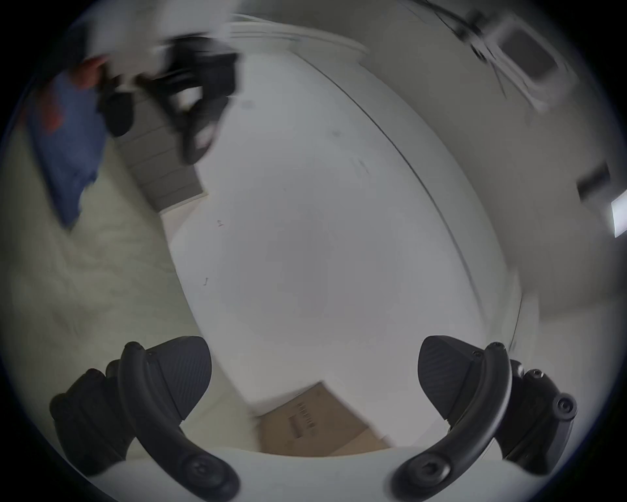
Could you estimate how far the spot at pixel (425,124) is from the camera? 268.2 cm
I'm trying to tell which is farther from the camera, the spot at pixel (178,209) or the spot at pixel (439,149). the spot at pixel (439,149)
What is the distance between the spot at pixel (289,317) and the spot at pixel (178,209), measured point to point? 107.8 cm
does the camera sit more than 100 cm from the spot at pixel (451,165) yes
depth from camera for the spot at pixel (289,317) 112.9 cm
What is the distance between the camera and the spot at pixel (180,270)? 98.6 cm
depth from camera for the spot at pixel (173,193) 91.8 cm
Please estimate how far the spot at pixel (451,165) lies from the spot at pixel (180,270). 397.8 cm
